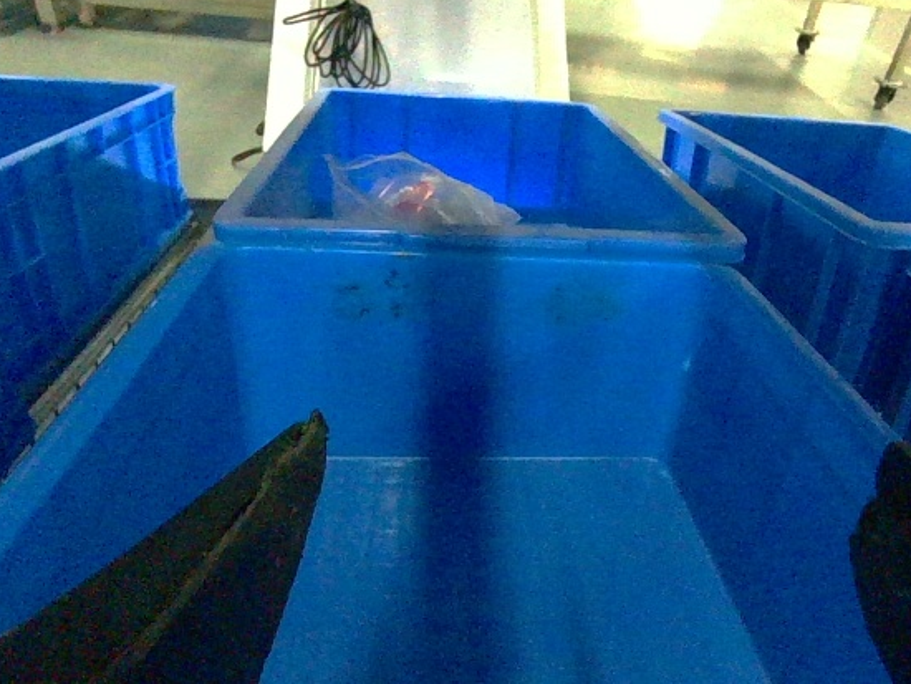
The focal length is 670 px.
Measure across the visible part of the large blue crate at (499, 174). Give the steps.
Actual size ≈ 34.8 cm
Endpoints: (257, 165), (683, 182)
Size in the image = √((683 - 257)² + (182 - 165)²) = 426 px
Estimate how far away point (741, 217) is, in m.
0.680
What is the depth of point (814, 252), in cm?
55.1
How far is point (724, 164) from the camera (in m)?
0.710
